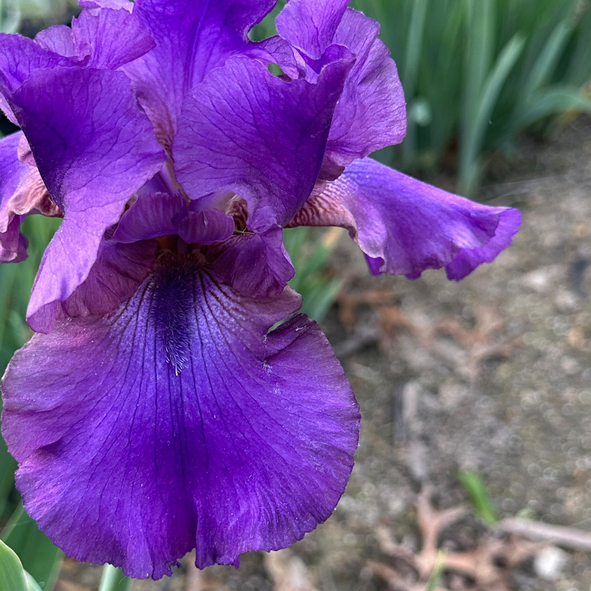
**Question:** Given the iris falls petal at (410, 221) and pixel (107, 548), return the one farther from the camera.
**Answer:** The iris falls petal at (410, 221).

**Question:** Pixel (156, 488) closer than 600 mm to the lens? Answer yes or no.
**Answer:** Yes.

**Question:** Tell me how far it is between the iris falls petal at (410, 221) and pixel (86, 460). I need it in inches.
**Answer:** 3.9 in.

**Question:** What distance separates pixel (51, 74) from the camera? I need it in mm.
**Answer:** 240 mm.

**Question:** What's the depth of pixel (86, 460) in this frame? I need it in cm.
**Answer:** 24.2 cm.

